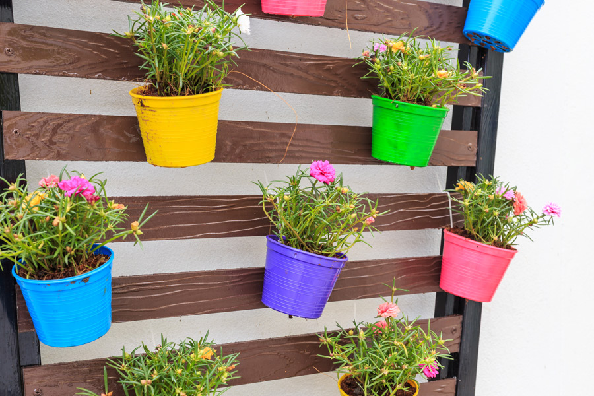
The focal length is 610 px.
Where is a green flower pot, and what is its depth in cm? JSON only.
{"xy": [404, 131], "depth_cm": 112.7}
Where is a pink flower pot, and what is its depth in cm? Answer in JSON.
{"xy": [472, 267], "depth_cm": 122.4}
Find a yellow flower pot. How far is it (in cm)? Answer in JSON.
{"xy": [178, 127], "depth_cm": 97.7}
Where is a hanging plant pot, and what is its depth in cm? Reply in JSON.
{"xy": [70, 304], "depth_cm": 93.3}
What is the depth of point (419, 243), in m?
1.456
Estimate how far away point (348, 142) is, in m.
1.219
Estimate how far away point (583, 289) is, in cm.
164.1
